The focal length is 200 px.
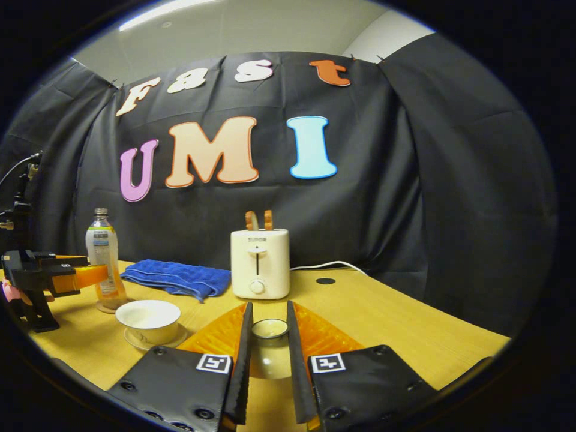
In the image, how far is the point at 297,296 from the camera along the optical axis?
0.427m

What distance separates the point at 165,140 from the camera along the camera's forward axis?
2.235 feet

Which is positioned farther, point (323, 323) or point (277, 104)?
point (277, 104)

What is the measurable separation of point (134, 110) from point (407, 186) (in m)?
1.484

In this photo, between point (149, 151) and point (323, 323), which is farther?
point (149, 151)

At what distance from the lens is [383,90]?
2.252 feet

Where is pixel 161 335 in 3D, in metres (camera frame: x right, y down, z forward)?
(-0.148, 0.163, 0.150)

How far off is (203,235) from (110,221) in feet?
1.892

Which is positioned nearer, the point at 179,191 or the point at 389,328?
the point at 389,328

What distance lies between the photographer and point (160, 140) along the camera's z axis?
0.680 m

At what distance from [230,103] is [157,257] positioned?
85.0cm

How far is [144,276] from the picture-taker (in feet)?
1.357

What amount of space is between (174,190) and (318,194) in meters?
0.579

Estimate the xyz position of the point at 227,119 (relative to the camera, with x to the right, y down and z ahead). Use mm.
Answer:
(-246, -469, 693)

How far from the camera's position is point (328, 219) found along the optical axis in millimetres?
683

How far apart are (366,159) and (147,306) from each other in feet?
2.651

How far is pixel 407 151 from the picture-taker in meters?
0.663

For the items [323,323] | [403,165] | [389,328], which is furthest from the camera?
[403,165]

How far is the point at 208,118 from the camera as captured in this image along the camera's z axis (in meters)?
0.689

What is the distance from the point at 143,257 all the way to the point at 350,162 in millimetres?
1011

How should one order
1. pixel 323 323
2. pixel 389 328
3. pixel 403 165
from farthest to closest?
pixel 403 165
pixel 389 328
pixel 323 323

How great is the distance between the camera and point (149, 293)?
1.148 ft

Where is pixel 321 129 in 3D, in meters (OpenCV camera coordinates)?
(0.143, -0.402, 0.712)
